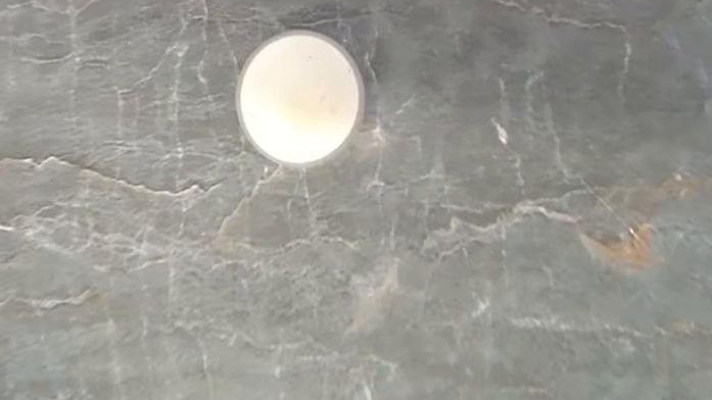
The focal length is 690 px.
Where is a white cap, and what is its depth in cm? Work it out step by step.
Pixel: (298, 98)
Edge pixels: (250, 140), (348, 55)
Apparent size = sqrt((348 - 250)^2 + (140 - 55)^2) = 130 px
Real size ≈ 3.9 cm
Depth = focal length * real size / apparent size = 690 * 3.9 / 130 = 20.7 cm
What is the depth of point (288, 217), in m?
0.218
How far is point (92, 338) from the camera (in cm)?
22.2
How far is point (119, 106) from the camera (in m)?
0.228
